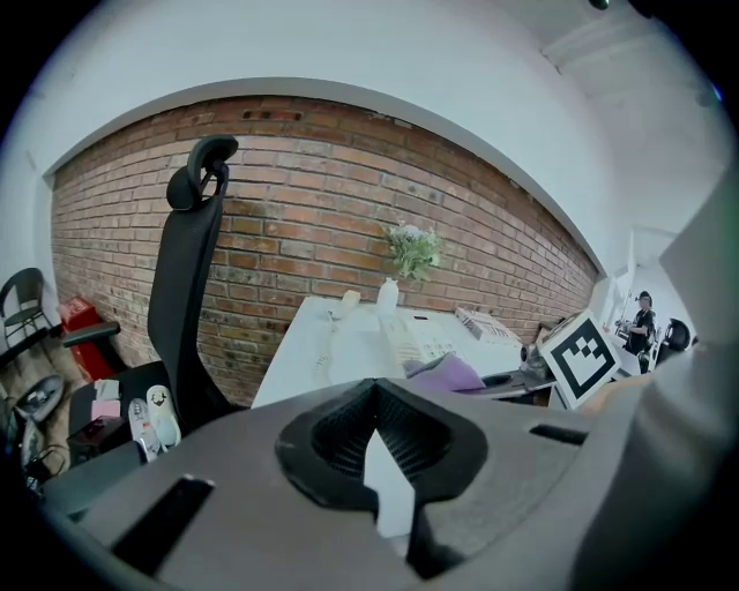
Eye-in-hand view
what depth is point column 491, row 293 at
0.779 m
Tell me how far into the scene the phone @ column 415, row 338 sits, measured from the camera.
0.337 m
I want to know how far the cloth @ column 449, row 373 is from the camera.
0.186 m
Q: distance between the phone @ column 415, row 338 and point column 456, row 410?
0.283 m
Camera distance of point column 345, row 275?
0.608 m
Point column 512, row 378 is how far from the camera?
0.157 m
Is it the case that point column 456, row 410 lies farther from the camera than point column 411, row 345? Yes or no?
No
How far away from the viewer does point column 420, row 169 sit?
0.546 m
